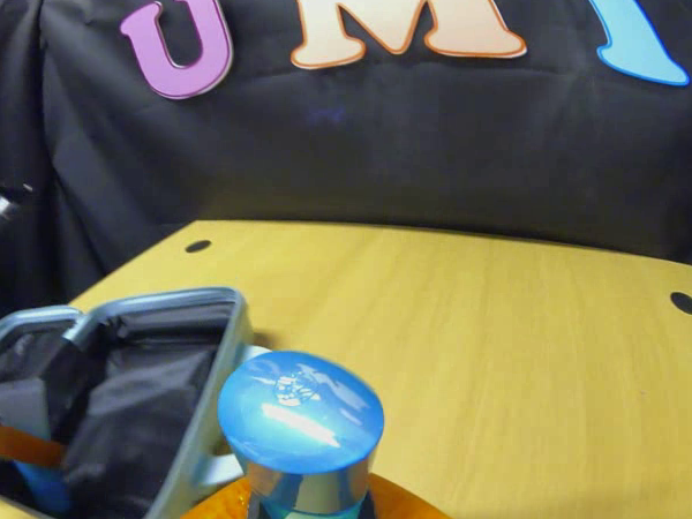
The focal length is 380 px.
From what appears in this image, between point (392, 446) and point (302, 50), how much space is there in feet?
2.15

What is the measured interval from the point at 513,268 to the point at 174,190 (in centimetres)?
72.0

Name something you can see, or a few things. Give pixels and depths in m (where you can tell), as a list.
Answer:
- yellow wooden table [553,388]: 0.305 m
- suitcase [125,399]: 0.317 m
- clear bottle [300,434]

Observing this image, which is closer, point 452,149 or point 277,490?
point 277,490

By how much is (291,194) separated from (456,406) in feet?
1.77

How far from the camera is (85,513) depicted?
183 millimetres

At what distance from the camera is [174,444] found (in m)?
0.27

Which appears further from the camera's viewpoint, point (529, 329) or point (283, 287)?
point (283, 287)

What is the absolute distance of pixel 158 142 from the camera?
2.333 ft

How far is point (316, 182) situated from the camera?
67.4cm

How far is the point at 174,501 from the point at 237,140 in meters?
0.67

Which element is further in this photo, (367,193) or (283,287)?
(367,193)

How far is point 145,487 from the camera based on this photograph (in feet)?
0.73

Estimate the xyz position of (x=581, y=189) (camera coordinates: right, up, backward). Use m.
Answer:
(0.394, 0.151, -0.516)

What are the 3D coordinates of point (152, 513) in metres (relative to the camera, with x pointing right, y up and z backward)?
(-0.119, -0.176, -0.152)

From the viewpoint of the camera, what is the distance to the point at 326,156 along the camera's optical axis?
0.64 meters

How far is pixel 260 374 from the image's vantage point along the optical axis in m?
0.08

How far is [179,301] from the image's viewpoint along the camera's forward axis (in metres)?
0.40
